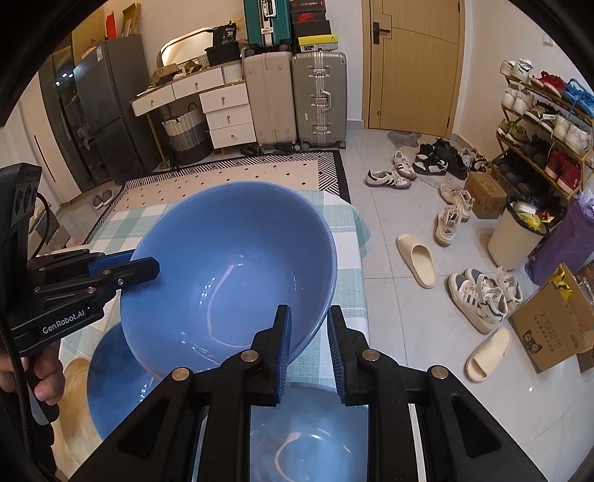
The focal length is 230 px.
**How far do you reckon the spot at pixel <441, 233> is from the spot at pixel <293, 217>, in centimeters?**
94.6

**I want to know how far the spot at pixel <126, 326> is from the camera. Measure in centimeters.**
12.4

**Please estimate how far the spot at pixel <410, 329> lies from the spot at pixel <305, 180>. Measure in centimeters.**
97.9

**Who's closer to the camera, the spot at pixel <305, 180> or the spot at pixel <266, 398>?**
spot at pixel <266, 398>

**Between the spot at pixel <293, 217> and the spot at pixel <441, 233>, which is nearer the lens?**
spot at pixel <293, 217>

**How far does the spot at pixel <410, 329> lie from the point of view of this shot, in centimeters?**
69.6

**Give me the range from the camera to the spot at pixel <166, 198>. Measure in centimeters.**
132.0

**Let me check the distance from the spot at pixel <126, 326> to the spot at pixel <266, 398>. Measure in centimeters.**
13.4

